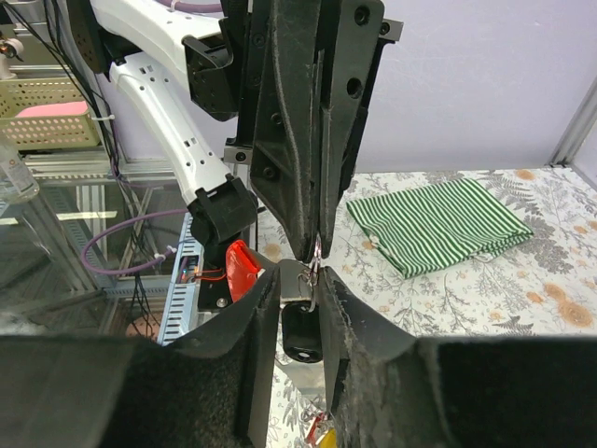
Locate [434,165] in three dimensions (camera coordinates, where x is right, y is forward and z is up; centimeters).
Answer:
(31.7, 87.1, 14.9)

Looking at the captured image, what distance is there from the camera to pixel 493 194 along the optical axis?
740 millimetres

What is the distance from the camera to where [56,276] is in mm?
567

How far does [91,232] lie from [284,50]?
614 millimetres

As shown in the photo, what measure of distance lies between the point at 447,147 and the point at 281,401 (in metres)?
0.67

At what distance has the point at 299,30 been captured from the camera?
0.16m

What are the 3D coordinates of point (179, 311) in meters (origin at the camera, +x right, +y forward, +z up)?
(-0.176, 0.524, -0.119)

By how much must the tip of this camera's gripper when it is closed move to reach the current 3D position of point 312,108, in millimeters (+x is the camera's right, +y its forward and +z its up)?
(6, 14, 72)

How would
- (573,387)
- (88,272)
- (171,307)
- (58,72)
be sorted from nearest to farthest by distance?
(573,387) < (171,307) < (88,272) < (58,72)

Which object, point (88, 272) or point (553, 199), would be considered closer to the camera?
point (88, 272)

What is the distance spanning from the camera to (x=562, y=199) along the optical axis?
0.73 m

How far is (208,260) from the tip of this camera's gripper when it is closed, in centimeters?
44.2

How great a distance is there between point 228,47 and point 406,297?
0.42 m

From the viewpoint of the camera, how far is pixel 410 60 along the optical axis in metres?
0.70

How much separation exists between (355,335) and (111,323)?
525 mm

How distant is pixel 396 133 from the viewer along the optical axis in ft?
2.64

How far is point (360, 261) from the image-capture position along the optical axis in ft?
1.98

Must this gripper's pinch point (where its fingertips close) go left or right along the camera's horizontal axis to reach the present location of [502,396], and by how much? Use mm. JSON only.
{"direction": "right", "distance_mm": 18}

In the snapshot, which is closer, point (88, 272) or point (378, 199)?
point (88, 272)

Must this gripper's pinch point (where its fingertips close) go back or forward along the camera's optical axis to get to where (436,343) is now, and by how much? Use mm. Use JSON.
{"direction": "back", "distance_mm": 115}

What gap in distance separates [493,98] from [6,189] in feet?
3.20

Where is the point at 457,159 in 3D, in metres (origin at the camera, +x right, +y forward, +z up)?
(0.370, 0.864, 0.164)

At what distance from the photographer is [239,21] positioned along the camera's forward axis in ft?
0.88

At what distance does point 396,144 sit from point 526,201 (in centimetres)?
29.0

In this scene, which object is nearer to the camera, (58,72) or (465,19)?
(465,19)

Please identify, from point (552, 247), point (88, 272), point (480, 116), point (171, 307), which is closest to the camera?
point (171, 307)

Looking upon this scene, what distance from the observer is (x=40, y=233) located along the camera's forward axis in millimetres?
636
